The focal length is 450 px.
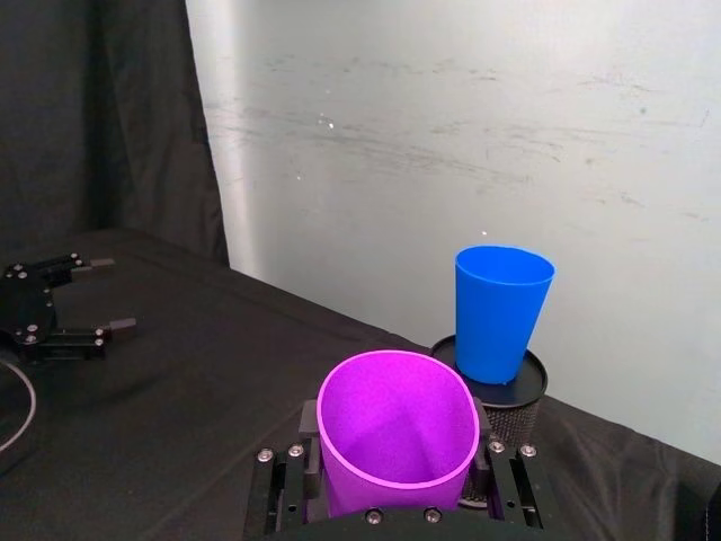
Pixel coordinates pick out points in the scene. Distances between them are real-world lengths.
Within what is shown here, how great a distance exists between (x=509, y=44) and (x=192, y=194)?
0.668m

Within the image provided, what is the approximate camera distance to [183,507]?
0.317 m

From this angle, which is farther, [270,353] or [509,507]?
[270,353]

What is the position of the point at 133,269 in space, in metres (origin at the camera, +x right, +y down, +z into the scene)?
(-0.341, -0.001, 0.666)

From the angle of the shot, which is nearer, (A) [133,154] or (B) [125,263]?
(B) [125,263]

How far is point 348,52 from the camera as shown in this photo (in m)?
0.765

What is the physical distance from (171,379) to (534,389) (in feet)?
1.119

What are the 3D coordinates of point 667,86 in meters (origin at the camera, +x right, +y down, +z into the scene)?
(0.375, -0.225, 0.536)

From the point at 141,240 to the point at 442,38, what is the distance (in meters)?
0.599

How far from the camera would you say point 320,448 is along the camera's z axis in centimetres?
14.1

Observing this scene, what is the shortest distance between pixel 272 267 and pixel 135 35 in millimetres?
547

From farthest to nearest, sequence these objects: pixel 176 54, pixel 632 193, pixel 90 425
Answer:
pixel 176 54 → pixel 632 193 → pixel 90 425

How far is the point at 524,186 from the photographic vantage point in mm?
674

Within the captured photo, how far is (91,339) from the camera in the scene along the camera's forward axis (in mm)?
335

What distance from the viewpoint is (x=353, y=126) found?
81.1 cm

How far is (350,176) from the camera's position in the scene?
0.853 m

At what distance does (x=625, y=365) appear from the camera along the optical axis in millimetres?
679

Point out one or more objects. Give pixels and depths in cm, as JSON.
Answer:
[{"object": "blue cup", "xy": [501, 315], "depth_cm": 27.4}, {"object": "purple cup", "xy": [394, 433], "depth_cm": 16.8}]
